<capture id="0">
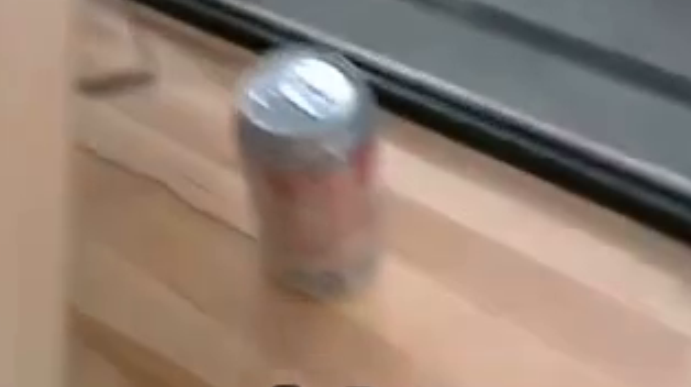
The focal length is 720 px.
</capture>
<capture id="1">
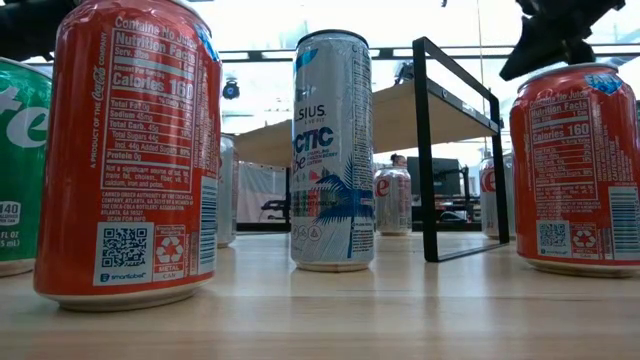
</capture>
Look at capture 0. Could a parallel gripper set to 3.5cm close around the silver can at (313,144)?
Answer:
no
